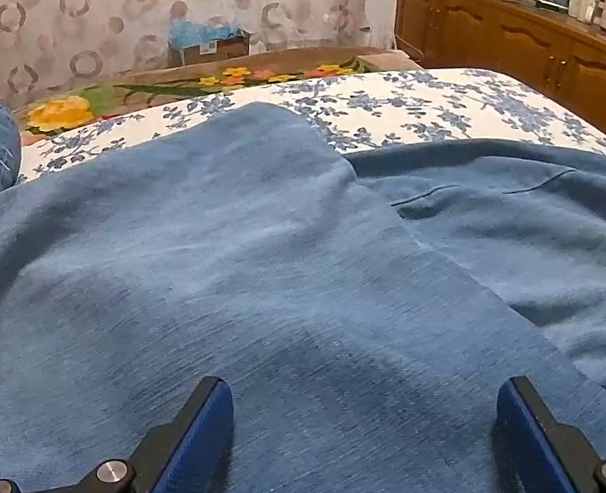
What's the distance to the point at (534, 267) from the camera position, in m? Around 0.206 m.
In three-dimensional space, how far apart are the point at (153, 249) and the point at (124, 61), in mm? Around 1938 mm.
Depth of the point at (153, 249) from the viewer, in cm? Around 16.1 cm.
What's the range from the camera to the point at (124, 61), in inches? Around 68.3 in.
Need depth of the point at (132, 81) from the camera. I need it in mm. Around 1234 mm.
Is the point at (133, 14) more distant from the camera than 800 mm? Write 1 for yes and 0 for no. 1
